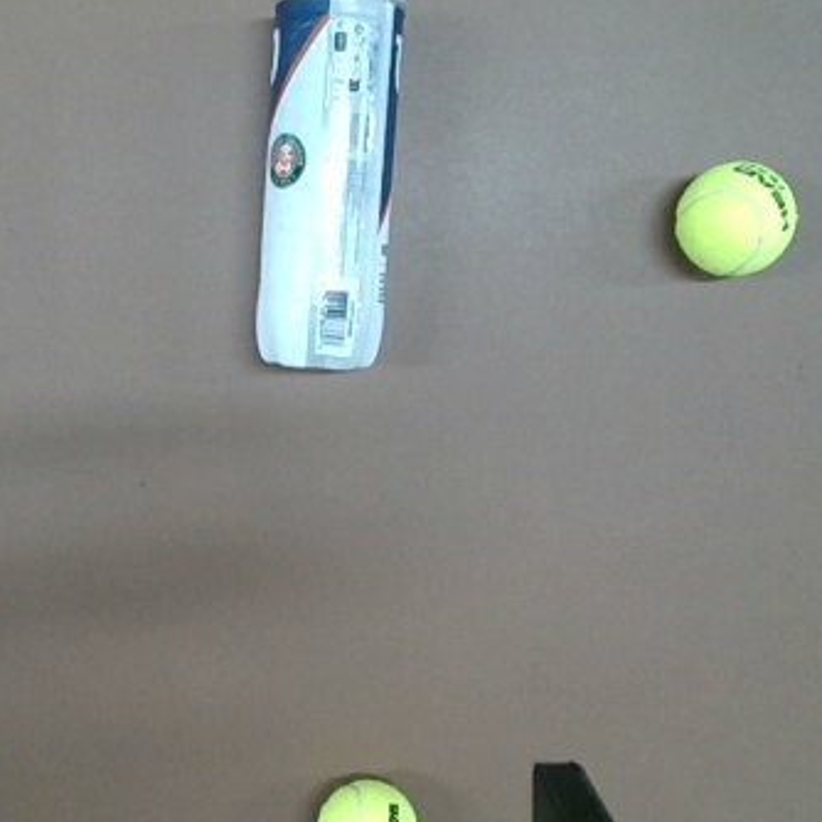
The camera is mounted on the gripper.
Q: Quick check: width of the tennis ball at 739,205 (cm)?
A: around 6.5 cm
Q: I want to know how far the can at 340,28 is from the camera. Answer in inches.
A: around 20.0 in
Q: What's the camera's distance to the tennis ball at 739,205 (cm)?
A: around 54.5 cm
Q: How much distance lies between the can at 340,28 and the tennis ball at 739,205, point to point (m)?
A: around 0.248 m
